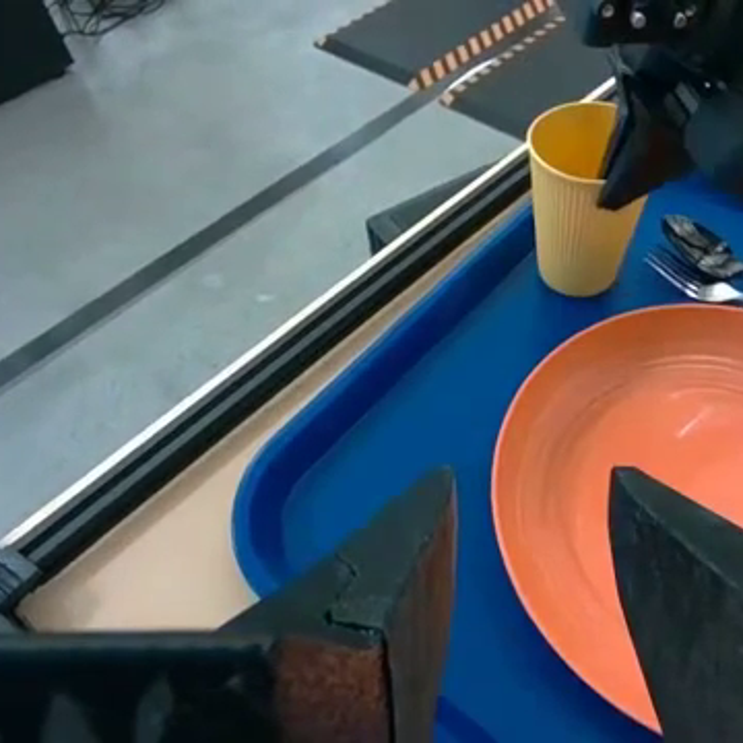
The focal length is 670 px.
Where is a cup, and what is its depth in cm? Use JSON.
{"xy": [583, 234], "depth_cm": 43.6}
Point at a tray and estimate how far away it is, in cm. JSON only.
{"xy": [405, 415], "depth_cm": 44.2}
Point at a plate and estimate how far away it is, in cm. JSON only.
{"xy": [698, 393], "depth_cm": 42.1}
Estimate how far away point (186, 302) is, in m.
1.842
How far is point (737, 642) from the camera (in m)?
0.064
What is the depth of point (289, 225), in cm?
200.0
